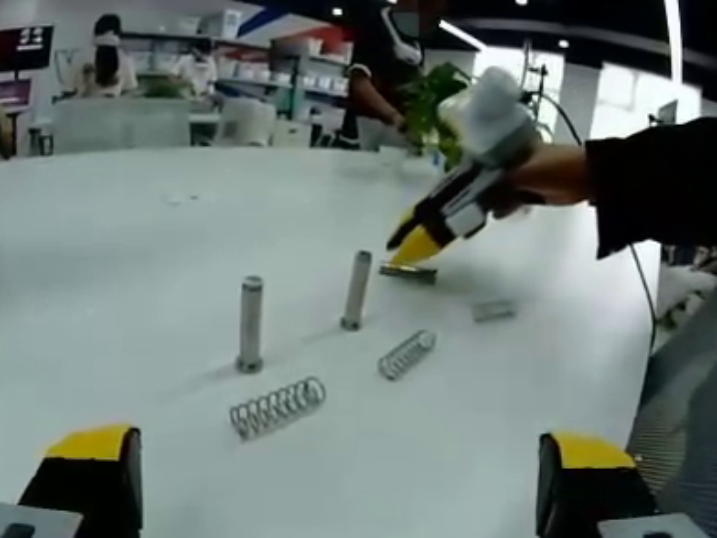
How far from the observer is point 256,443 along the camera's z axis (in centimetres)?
17.1

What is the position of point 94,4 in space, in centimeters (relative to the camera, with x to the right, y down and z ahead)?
(-283.0, -281.2, 267.0)

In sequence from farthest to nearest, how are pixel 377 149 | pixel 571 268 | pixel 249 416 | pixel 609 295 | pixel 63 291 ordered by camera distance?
pixel 377 149, pixel 571 268, pixel 609 295, pixel 63 291, pixel 249 416

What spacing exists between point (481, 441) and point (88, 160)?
0.979 m

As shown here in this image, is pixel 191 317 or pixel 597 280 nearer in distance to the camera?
pixel 191 317

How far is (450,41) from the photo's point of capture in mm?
4784

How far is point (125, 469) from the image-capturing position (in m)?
0.070

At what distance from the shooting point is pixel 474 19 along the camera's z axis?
13.217 feet

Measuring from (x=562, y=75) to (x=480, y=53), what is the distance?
1.235m

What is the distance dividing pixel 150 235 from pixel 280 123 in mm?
2959

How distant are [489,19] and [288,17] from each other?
8.283ft

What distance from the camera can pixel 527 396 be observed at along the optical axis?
0.236m

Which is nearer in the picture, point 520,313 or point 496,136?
point 496,136

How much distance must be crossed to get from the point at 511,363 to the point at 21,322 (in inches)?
14.40

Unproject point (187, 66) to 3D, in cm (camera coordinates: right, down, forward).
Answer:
(-185.7, -218.8, 349.2)

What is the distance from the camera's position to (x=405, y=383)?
0.774 ft

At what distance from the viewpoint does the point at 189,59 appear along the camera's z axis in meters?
3.562

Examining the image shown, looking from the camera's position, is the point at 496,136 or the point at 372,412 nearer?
the point at 372,412

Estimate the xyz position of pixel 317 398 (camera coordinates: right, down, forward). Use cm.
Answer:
(-2.3, 7.3, 21.0)

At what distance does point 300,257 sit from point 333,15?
4945 mm

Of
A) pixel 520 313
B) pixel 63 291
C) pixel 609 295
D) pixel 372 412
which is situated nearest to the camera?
pixel 372 412

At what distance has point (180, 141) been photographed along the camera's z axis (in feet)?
3.890

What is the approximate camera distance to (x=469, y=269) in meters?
0.445
